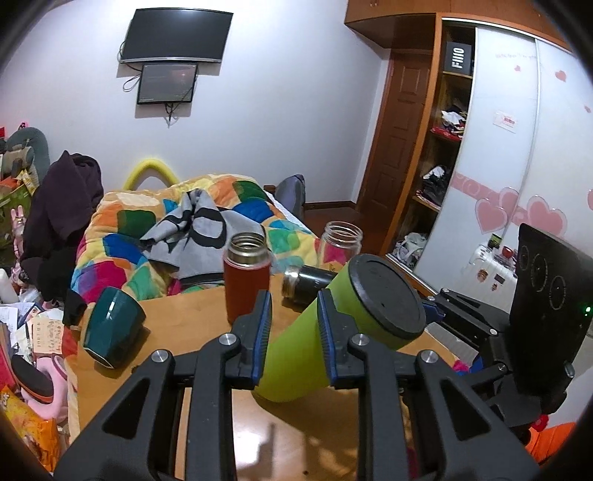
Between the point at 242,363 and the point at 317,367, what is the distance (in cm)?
7.3

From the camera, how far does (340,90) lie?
73.55 inches

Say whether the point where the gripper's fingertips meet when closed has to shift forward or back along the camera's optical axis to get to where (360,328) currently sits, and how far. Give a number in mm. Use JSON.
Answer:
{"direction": "back", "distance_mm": 25}

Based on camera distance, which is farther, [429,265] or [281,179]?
[281,179]

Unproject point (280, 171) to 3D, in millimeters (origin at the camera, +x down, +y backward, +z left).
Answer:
(-622, -2032, 155)

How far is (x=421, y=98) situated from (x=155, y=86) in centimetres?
231.8

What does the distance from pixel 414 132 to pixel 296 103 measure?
1.195 metres

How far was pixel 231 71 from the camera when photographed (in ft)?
4.301

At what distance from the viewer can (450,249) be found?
4.058ft

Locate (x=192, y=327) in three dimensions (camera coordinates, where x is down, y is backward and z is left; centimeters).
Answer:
(12.5, -28.1, 14.8)

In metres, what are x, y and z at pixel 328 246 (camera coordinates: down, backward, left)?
(0.012, -0.373, -0.051)

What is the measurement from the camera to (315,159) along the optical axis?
216.8cm

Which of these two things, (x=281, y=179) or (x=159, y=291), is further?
(x=281, y=179)

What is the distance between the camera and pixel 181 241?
522 millimetres

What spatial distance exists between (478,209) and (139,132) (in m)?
2.278

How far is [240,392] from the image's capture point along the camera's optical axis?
8.20 inches

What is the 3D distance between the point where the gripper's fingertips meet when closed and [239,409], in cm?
17.0

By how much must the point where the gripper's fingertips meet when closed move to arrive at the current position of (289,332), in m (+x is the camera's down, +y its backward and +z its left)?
(0.030, -0.019, 0.005)

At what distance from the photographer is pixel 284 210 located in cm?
116.9

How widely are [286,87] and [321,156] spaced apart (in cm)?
80.7

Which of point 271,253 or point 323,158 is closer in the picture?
point 271,253

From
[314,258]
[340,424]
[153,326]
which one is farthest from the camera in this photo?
[314,258]

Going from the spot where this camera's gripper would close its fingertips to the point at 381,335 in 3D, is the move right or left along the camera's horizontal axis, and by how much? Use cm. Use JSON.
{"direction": "right", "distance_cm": 4.2}

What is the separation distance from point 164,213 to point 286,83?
1516mm

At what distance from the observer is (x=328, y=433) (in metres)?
0.173

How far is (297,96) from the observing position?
1702 mm

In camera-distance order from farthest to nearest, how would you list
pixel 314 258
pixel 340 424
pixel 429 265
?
pixel 429 265 > pixel 314 258 > pixel 340 424
